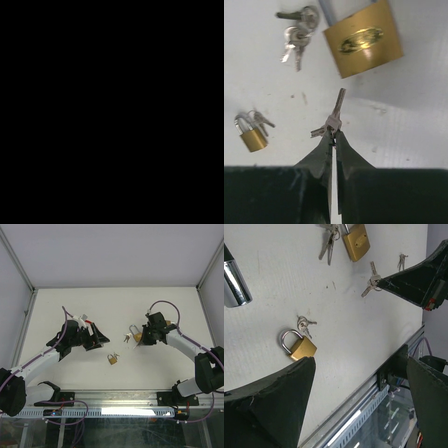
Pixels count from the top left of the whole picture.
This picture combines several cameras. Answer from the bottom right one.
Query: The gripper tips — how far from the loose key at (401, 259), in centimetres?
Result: About 41.9 cm straight-line.
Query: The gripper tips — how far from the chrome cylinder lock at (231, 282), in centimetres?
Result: About 13.5 cm straight-line.
